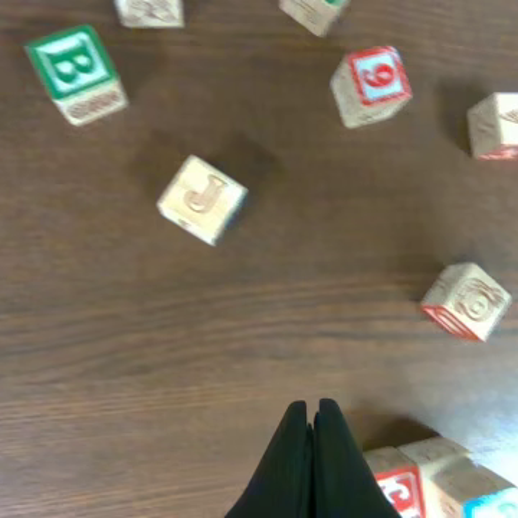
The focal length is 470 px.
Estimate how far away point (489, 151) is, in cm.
27.8
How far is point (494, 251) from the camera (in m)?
0.291
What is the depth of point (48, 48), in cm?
21.2
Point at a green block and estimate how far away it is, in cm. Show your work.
Position in the image: (68, 56)
Endpoints: (40, 73), (104, 48)
Size in pixels = √((104 − 40)² + (73 − 48)²) = 69 px
Real size ≈ 3.1 cm
Distance from the camera = focal length × real size ÷ size in pixels = 470 × 3.1 ÷ 69 = 21.1 cm
